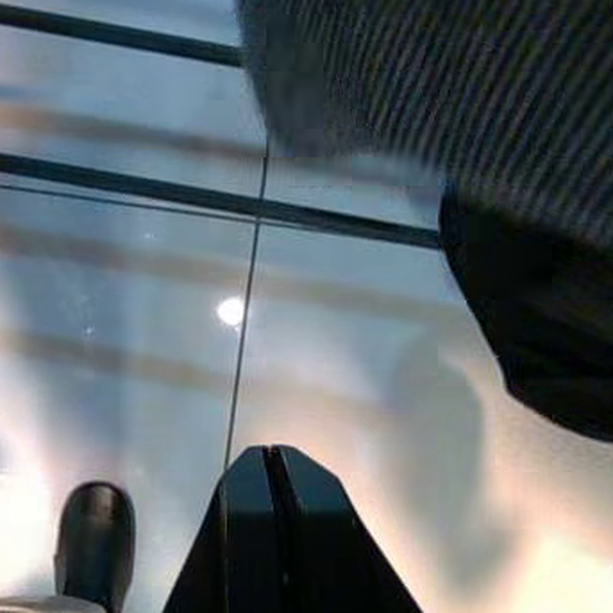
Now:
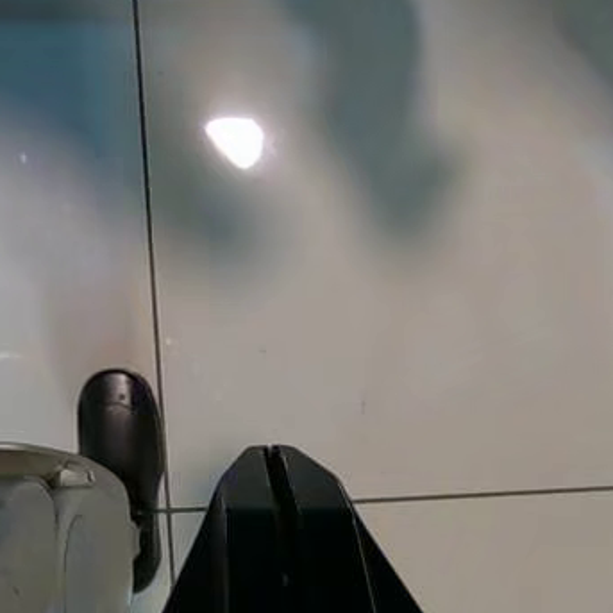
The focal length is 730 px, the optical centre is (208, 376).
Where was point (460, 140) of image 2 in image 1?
[500, 546]
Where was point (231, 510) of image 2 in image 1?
on the gripper
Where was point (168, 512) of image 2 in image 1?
out of view
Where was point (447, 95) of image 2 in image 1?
[495, 508]
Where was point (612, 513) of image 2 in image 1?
out of view
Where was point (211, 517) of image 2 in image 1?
on the gripper
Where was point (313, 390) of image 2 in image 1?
out of view
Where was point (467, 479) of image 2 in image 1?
out of view
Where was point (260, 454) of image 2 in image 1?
on the gripper
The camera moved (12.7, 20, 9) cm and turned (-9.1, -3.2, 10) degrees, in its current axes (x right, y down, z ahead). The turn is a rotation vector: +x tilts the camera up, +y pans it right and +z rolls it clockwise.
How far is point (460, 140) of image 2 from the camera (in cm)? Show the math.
In image 1: (500, 546)
Lens distortion: small
With the camera's turn undone = (500, 546) rotated by (9.1, 3.2, -10) degrees = (558, 374)
Shift in y = 374 − 140 = 234 px
Pixels from centre = 374 − 376 = -2 px
Depth = (focal length × move down − pixels from centre × move ahead) ÷ shift = (730 × 20 − (-2) × 9) ÷ 234 = (14600 − (-18)) ÷ 234 = 14618 ÷ 234 = 62.5 cm
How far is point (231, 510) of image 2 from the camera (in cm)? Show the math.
In image 1: it moves with the camera, so can't triangulate
Depth ≈ 8.8 cm
